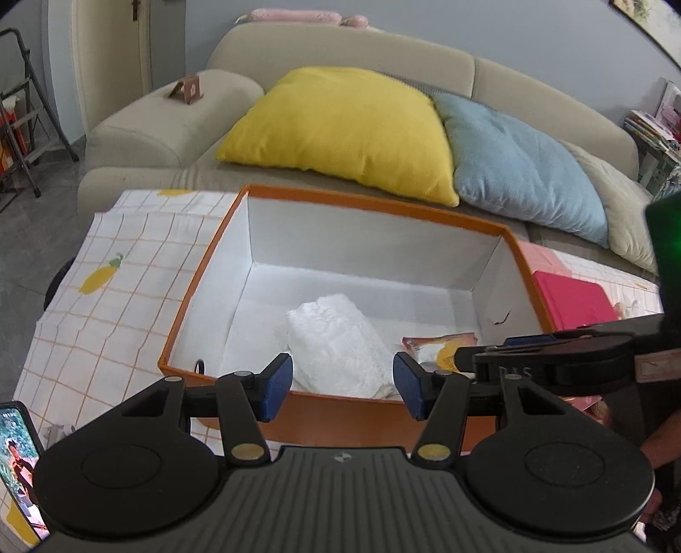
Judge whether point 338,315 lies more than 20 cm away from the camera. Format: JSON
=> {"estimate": true}
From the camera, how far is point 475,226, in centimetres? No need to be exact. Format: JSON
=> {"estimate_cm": 32}
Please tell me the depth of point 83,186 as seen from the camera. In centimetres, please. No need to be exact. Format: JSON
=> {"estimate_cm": 53}
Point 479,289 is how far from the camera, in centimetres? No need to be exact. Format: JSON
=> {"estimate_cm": 38}
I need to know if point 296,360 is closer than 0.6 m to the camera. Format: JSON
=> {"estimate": true}
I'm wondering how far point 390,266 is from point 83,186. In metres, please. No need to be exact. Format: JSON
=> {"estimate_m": 0.71}
